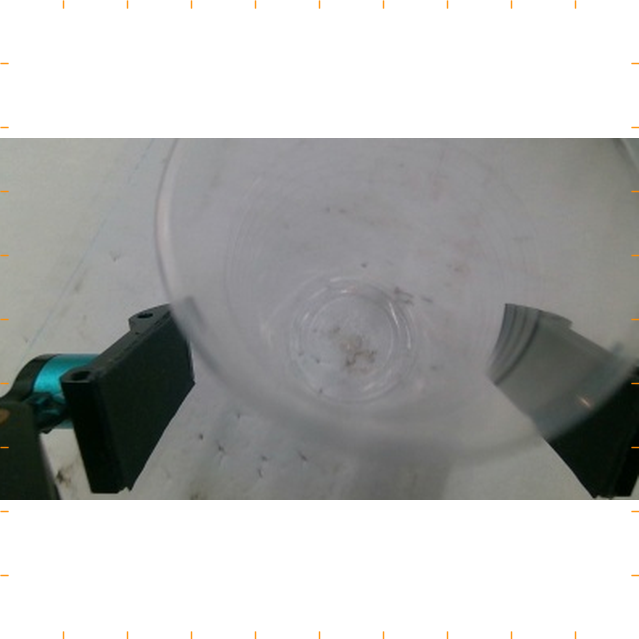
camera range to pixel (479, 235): 0.153 m
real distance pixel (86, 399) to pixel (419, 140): 0.172 m
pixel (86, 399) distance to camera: 0.062 m
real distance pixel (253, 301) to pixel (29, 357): 0.093 m
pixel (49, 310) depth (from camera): 0.143 m
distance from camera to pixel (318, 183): 0.161 m
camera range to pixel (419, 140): 0.168 m
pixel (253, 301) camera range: 0.144 m
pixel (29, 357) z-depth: 0.138 m
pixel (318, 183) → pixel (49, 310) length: 0.129 m
